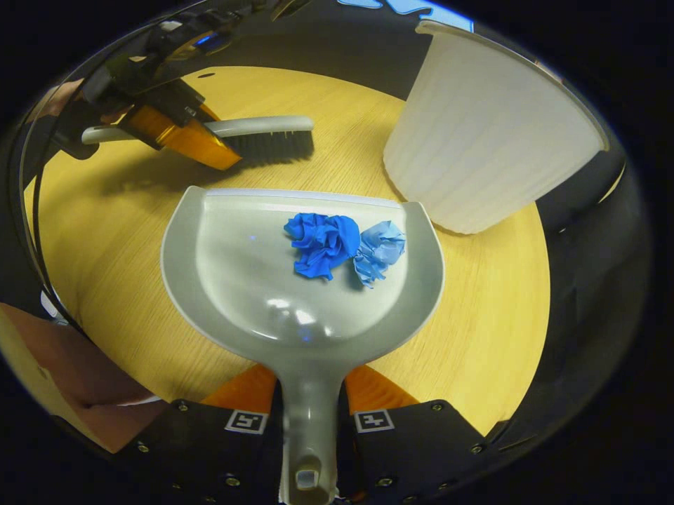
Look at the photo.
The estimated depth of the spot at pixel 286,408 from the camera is 0.08m.
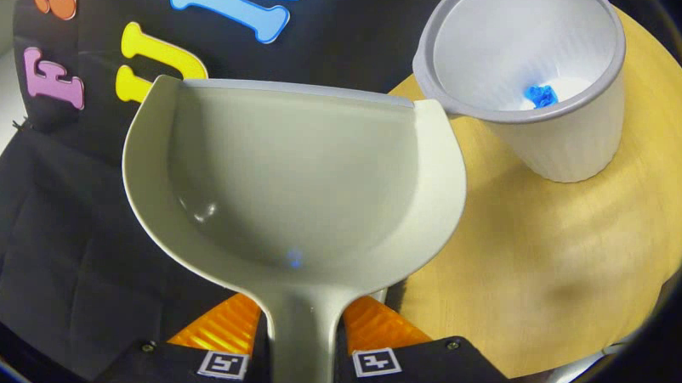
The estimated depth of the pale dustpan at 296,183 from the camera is 0.16m.
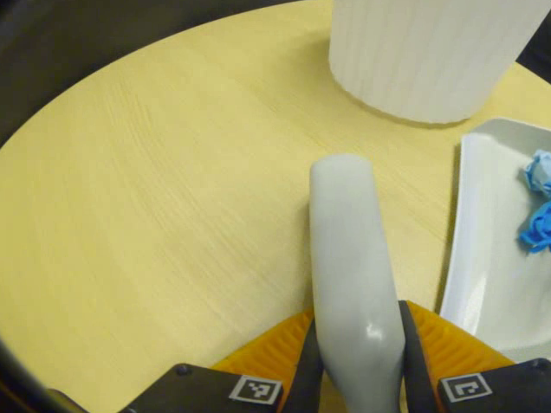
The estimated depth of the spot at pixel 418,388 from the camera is 0.06m.
